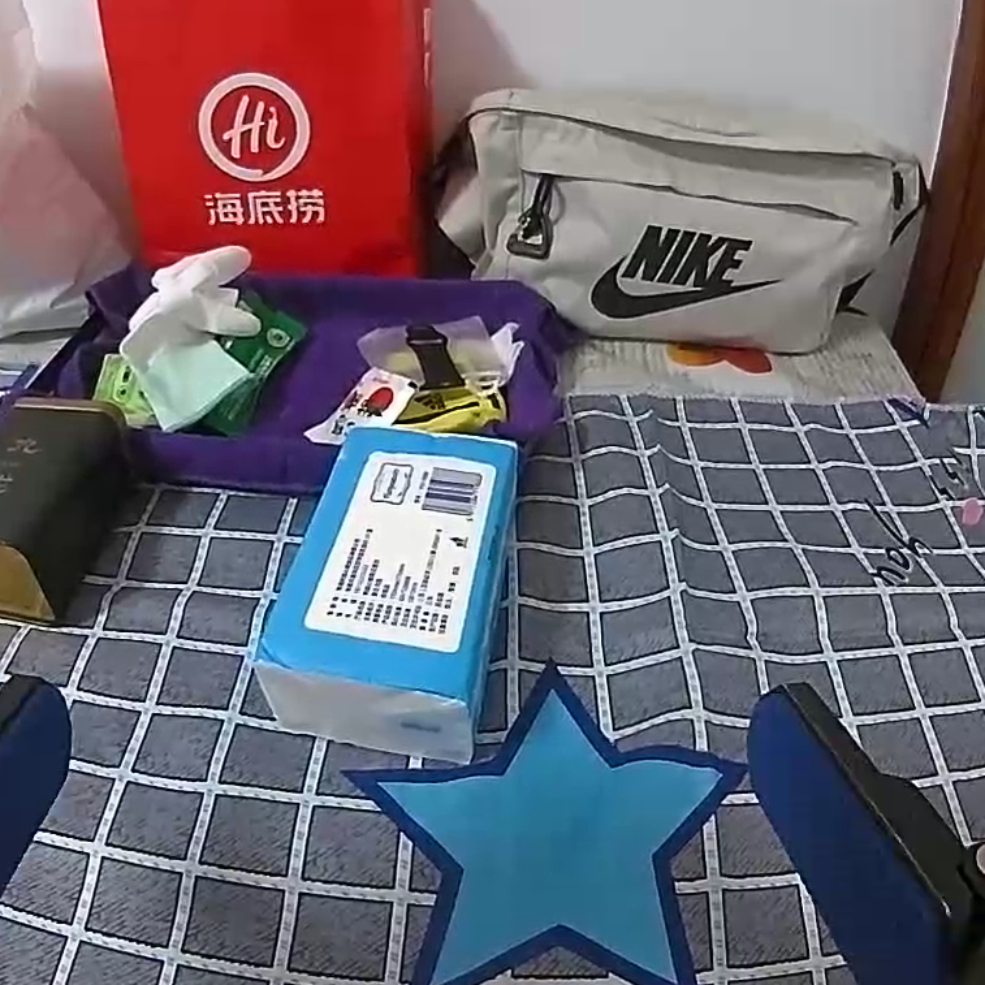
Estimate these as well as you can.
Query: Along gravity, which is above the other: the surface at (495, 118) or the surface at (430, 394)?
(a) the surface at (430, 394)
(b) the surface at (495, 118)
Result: (b)
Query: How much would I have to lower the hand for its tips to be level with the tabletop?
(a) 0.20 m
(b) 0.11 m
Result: (a)
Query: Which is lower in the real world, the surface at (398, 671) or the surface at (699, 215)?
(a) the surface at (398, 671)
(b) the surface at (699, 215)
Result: (a)
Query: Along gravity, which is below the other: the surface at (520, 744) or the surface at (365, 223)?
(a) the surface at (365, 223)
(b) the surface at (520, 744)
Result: (b)
